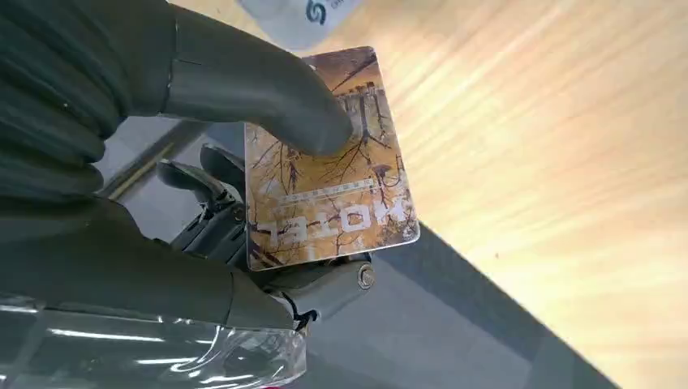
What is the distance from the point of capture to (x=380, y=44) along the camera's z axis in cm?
18.3

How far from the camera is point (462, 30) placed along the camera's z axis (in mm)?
164

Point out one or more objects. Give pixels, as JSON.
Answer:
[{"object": "card", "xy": [329, 162]}]
